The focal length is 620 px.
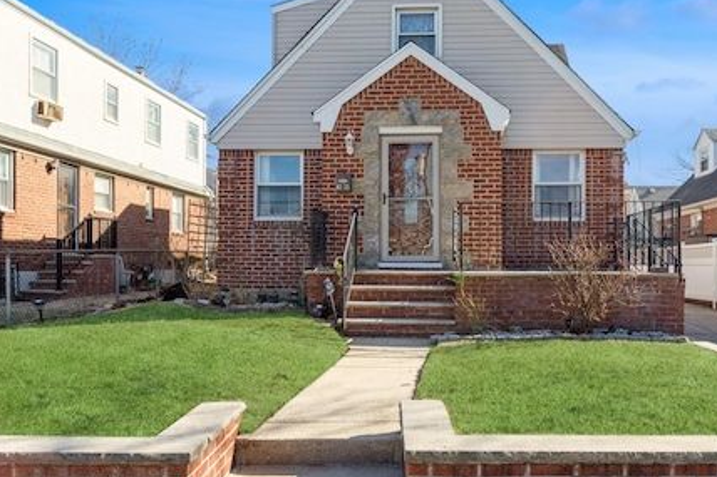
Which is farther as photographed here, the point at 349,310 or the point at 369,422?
the point at 349,310

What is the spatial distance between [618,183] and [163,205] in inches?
623

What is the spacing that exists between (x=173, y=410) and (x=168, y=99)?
20.1 m

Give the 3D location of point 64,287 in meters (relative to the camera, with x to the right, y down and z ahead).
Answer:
(-6.59, 1.07, 14.88)

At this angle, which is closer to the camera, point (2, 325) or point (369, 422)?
point (369, 422)

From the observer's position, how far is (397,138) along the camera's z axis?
11.6 meters

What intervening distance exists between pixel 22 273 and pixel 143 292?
264 centimetres

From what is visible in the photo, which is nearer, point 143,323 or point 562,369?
point 562,369

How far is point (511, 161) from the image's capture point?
12.0 meters

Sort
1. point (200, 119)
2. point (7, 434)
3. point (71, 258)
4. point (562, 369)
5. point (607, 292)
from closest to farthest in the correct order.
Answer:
1. point (7, 434)
2. point (562, 369)
3. point (607, 292)
4. point (71, 258)
5. point (200, 119)

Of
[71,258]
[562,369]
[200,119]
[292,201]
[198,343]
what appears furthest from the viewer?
[200,119]

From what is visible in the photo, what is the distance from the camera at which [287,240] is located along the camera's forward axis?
1275cm

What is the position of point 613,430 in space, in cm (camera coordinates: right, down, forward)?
(167, 126, 401)

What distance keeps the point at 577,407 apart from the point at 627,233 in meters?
7.56

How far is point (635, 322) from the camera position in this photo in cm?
902

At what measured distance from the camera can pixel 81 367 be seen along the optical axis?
6013 millimetres

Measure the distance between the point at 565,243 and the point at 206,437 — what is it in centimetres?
853

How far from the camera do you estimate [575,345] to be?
23.8 ft

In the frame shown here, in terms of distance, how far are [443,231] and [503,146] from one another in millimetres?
2189

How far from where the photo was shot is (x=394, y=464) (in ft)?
14.5

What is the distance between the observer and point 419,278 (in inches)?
407

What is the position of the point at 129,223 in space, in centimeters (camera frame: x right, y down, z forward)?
(-692, -49, 1981)

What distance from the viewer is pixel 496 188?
1123 centimetres
